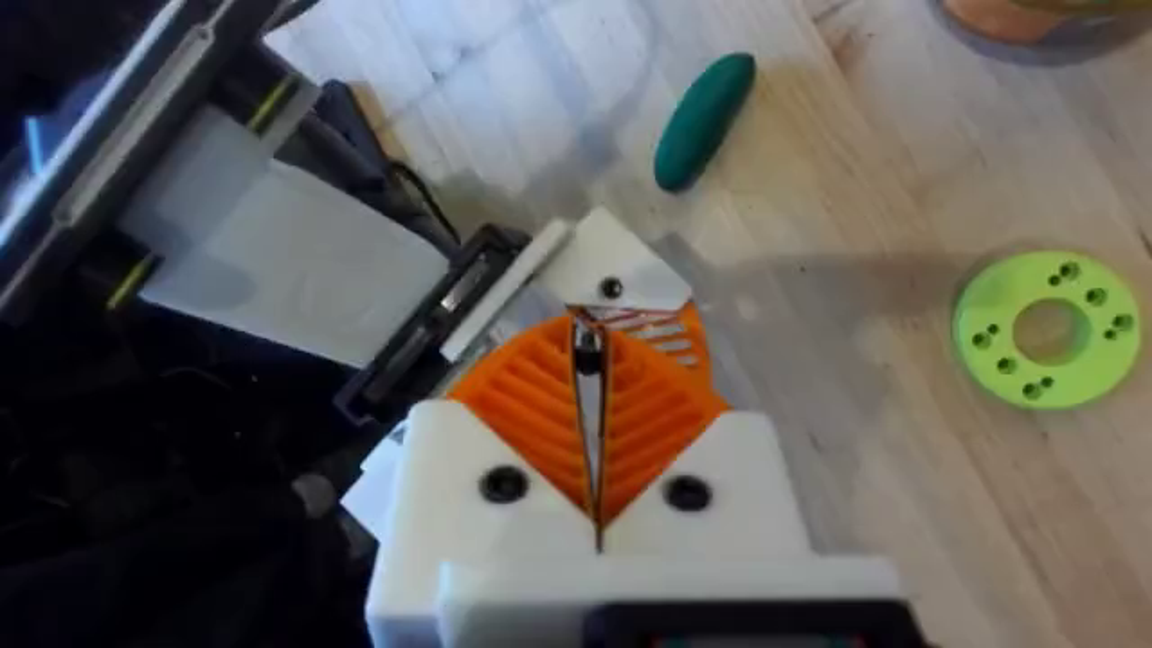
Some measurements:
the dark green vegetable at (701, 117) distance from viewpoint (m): 0.385
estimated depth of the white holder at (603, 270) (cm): 25.8
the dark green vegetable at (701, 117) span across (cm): 3.5
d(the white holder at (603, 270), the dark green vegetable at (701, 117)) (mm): 172
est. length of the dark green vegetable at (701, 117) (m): 0.089
